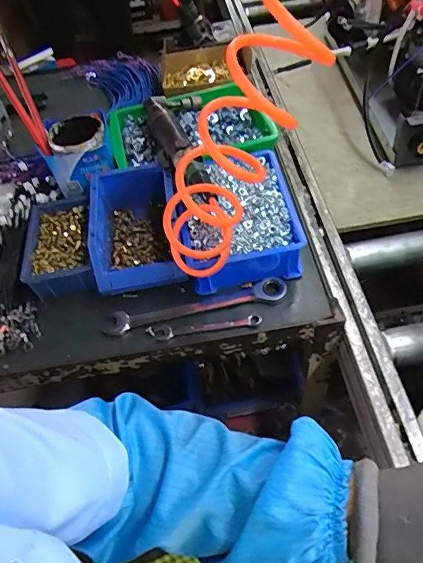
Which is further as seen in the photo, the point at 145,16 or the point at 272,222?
the point at 145,16

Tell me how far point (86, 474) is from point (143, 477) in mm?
64

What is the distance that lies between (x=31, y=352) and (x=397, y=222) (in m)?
0.53

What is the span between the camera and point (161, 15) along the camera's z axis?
2.00 meters

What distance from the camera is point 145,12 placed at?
2030mm

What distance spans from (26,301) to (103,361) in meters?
0.14

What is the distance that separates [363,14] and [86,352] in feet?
2.51

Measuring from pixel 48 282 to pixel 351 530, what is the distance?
0.44 metres

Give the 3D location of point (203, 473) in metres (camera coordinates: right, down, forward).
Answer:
(-0.005, 0.141, 0.324)

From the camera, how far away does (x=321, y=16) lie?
927mm

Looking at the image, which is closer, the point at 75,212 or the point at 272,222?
the point at 272,222

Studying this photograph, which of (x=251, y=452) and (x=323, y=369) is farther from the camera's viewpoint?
(x=323, y=369)

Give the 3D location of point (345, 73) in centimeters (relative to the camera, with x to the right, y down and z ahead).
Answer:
(26.2, -40.8, 84.1)

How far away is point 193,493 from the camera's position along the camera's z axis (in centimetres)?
31.5

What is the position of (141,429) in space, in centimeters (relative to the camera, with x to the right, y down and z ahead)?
(-5.4, 11.6, 34.7)

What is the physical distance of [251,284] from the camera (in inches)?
22.26

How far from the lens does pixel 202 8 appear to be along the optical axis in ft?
5.86

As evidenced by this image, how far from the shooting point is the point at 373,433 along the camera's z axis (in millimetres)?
481

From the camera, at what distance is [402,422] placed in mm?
456

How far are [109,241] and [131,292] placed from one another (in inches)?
3.58

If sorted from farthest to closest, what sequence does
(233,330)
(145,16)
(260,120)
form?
(145,16), (260,120), (233,330)

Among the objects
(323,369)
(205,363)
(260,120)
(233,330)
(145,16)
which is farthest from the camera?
(145,16)

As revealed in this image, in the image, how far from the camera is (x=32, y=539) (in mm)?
223
